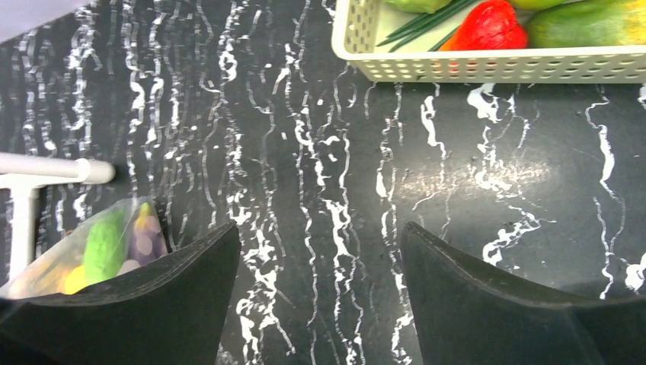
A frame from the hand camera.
Along where the gripper points, the separation between its tips and the pale green basket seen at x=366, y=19 is 26.2 centimetres.
The distance from the camera to the green vegetable seen at x=103, y=256 is 39.1 centimetres.
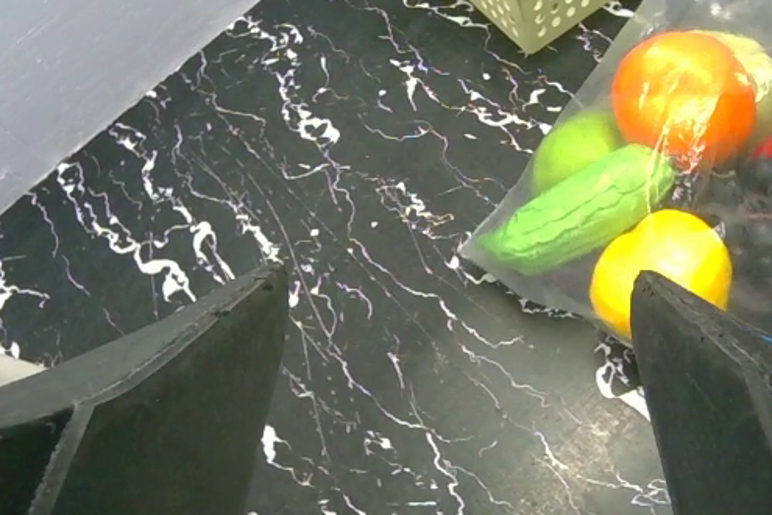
Along where the gripper points, the separation between its tips and the food seen at x=591, y=206 is 15.5 centimetres.
